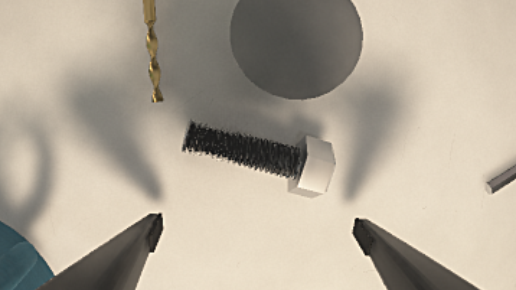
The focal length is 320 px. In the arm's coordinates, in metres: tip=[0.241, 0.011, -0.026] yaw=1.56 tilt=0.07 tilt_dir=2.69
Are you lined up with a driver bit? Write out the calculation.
Driver bit: at (509, 175)
Going straight down, the gripper lands at: (258, 211)
Gap right in the image ≈ 0.128 m
Gap up in the image ≈ 0.021 m
Image right, in the arm's axes = (cos(yaw), sin(yaw)) = (cos(1.56), sin(1.56)) = (0.011, 1.000)
Image up, in the arm's axes = (-sin(yaw), cos(yaw)) = (-1.000, 0.011)
Move = gap right × image right + gap up × image up = 0.128 × (0.011, 1.000) + 0.021 × (-1.000, 0.011) = (-0.020, 0.128) m
Goal = tip + move = (0.241, 0.011) + (-0.020, 0.128) = (0.221, 0.139) m
Distance to move = √((-0.020)² + 0.128²) = 0.130 m
Lined up (within 0.02 m)? 0.130 ≥ 0.02, so no
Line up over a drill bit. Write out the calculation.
Drill bit: at (150, 22)
Going straight down, the gripper lands at: (258, 211)
Gap right in the image ≈ -0.041 m
Gap up in the image ≈ 0.071 m
Image right, in the arm's axes = (cos(yaw), sin(yaw)) = (cos(1.56), sin(1.56)) = (0.011, 1.000)
Image up, in the arm's axes = (-sin(yaw), cos(yaw)) = (-1.000, 0.011)
Move = gap right × image right + gap up × image up = -0.041 × (0.011, 1.000) + 0.071 × (-1.000, 0.011) = (-0.071, -0.040) m
Goal = tip + move = (0.241, 0.011) + (-0.071, -0.040) = (0.170, -0.029) m
Distance to move = √((-0.071)² + (-0.040)²) = 0.081 m
Lined up already (within 0.02 m)? 0.081 ≥ 0.02, so no
